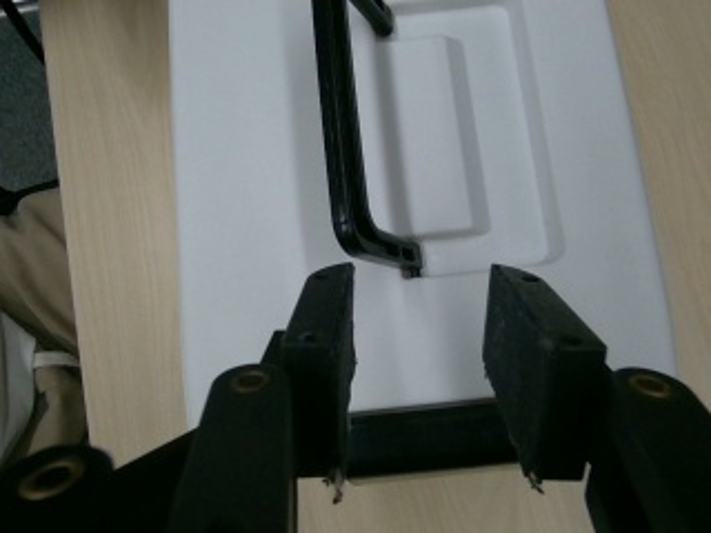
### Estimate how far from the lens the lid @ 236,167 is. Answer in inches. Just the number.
7.4

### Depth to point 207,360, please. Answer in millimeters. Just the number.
177

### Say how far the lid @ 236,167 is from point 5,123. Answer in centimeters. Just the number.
121.9

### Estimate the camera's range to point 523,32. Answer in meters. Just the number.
0.191

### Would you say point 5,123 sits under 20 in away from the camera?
no

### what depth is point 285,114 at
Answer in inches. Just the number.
7.5

